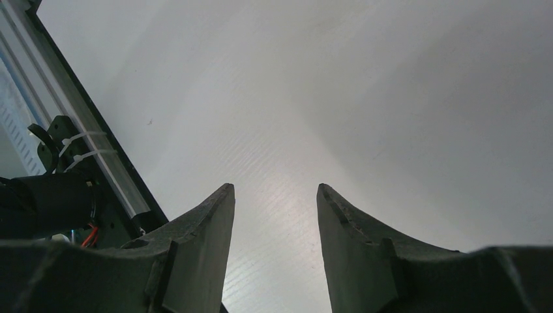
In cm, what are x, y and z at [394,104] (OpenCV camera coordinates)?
(7.8, -3.6, 19.0)

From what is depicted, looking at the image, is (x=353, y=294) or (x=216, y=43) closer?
(x=353, y=294)

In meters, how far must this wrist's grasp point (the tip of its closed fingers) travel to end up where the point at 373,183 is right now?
0.085

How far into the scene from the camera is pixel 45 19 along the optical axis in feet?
1.136

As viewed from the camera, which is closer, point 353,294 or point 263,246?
point 353,294

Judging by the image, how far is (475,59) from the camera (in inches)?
6.66

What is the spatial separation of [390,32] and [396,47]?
0.011 m

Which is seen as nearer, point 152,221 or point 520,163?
point 520,163

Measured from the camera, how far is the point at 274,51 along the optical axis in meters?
0.223

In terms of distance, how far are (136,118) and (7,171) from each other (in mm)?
272

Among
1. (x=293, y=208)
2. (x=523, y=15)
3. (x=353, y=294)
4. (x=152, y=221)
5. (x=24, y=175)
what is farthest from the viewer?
(x=24, y=175)

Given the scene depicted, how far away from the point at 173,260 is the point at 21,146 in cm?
45.4

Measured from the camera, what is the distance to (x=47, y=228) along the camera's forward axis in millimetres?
263

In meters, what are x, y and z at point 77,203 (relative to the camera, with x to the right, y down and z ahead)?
(-0.206, 0.048, 0.285)

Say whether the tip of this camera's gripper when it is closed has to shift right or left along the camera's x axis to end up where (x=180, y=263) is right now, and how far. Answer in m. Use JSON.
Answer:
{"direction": "left", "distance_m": 0.022}

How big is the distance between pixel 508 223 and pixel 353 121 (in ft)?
0.372

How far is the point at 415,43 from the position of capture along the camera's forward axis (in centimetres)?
18.2

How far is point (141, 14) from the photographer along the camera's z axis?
0.916ft

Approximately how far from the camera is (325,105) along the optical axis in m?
0.210

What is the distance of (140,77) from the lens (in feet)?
0.939

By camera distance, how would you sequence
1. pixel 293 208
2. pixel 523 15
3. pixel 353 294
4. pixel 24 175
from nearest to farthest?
pixel 353 294 → pixel 523 15 → pixel 293 208 → pixel 24 175

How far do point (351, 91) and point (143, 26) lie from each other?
221mm

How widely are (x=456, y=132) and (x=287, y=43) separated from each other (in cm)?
13.5

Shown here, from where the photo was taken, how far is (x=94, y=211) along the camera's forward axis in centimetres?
29.9

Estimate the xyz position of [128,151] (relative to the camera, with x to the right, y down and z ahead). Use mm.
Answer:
(-161, -5, 300)

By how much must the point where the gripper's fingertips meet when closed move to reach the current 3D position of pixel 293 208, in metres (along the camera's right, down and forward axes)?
(0.013, 0.025, 0.076)

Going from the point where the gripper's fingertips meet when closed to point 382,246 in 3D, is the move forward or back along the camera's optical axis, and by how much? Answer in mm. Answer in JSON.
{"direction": "back", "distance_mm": 79}
